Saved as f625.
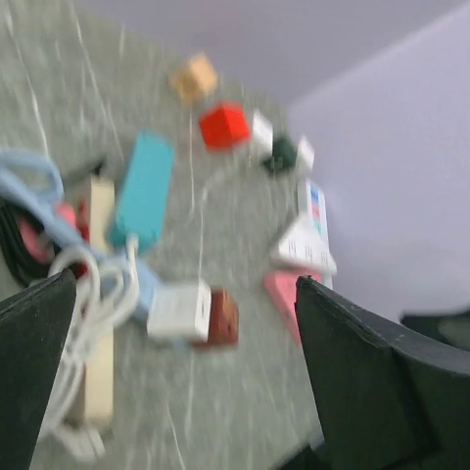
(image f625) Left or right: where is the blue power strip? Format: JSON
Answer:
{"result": "left"}
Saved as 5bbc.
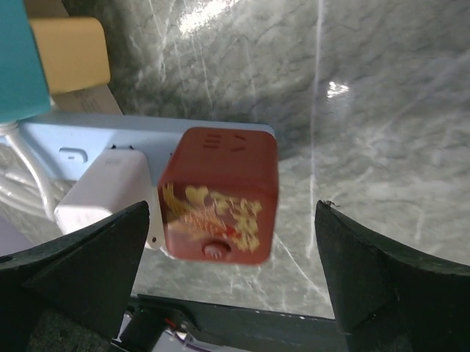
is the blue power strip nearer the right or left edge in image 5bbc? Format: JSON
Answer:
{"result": "left"}
